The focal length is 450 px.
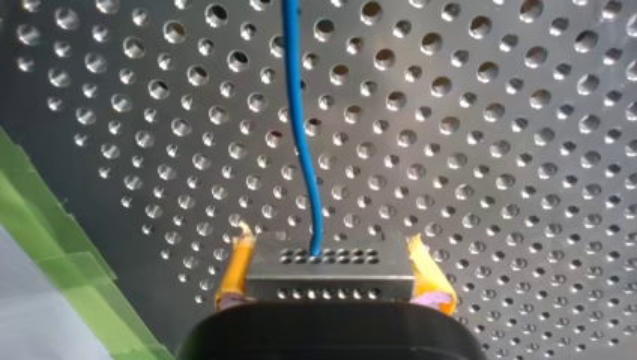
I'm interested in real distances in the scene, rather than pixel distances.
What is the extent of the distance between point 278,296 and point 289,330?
1.38 inches

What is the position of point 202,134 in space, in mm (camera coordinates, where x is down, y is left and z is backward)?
(-28, 57, -219)

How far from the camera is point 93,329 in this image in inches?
12.17

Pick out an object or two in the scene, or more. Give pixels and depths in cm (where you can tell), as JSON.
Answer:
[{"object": "grey perforated connector", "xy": [331, 279], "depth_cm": 11.0}, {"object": "blue cable", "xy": [299, 128]}]

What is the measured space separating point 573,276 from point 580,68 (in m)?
0.13

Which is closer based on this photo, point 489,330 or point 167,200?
point 167,200

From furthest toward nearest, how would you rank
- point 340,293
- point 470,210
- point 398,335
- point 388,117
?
point 470,210
point 388,117
point 340,293
point 398,335

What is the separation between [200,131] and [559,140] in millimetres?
171

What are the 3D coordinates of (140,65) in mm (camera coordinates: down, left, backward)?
(-56, 79, -200)

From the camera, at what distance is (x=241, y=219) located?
0.817 feet

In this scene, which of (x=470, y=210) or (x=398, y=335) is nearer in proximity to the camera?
(x=398, y=335)

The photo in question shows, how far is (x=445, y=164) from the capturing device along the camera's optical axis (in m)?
0.23

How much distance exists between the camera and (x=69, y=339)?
0.32m

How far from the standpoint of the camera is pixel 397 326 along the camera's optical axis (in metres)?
0.08

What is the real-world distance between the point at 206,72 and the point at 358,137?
7.5cm

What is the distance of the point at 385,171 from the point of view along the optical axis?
0.23 metres

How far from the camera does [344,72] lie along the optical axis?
201 mm

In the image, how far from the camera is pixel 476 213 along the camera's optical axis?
0.24 metres
